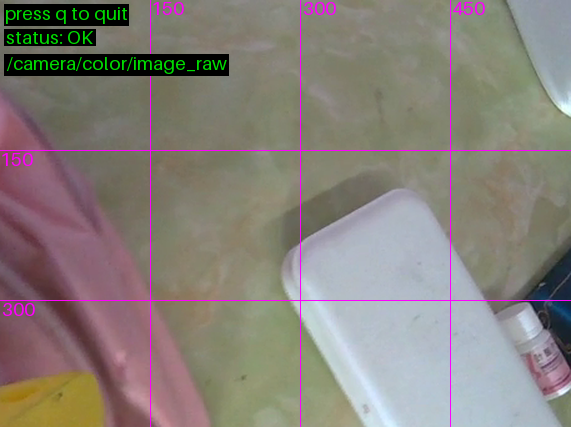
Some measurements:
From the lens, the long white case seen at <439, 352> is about 247 millimetres away.
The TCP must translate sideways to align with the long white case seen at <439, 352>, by 47 millimetres right.
